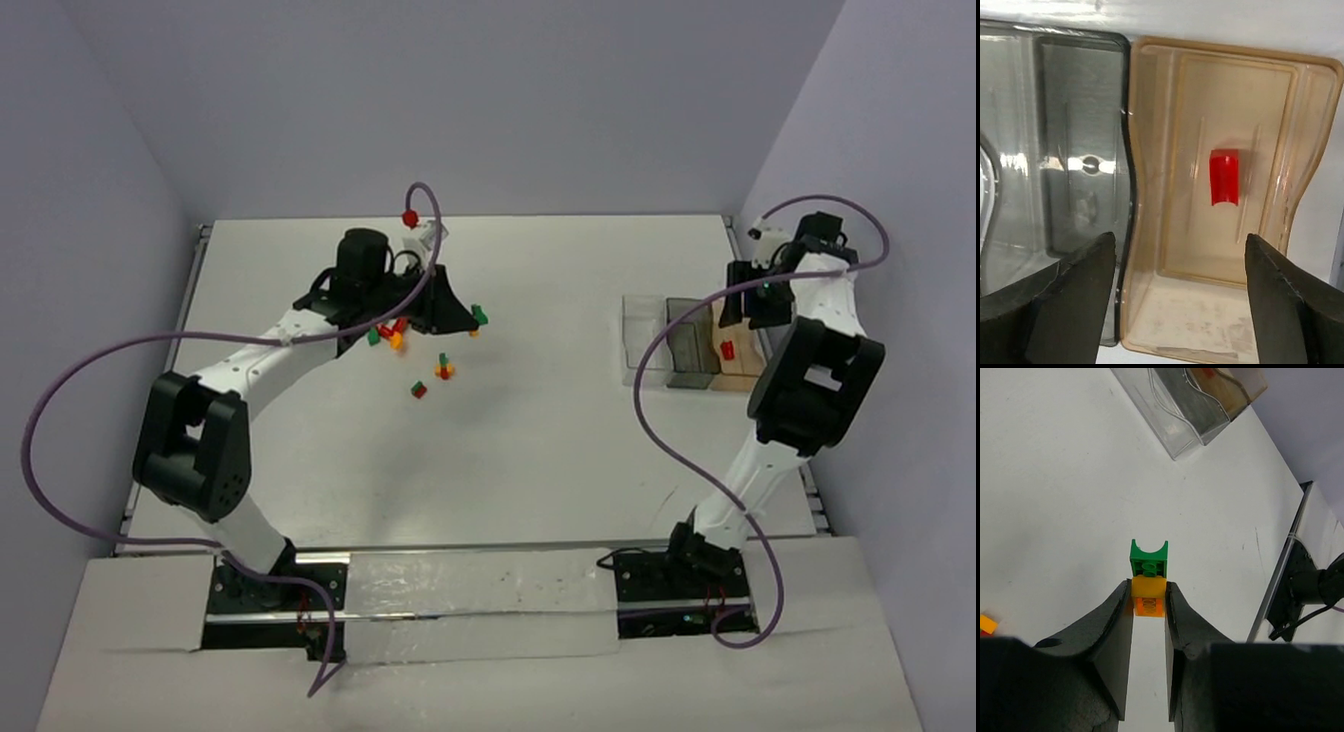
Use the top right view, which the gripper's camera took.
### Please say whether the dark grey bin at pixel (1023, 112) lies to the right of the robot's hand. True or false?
False

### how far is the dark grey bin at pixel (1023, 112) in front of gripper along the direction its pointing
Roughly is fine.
10 centimeters

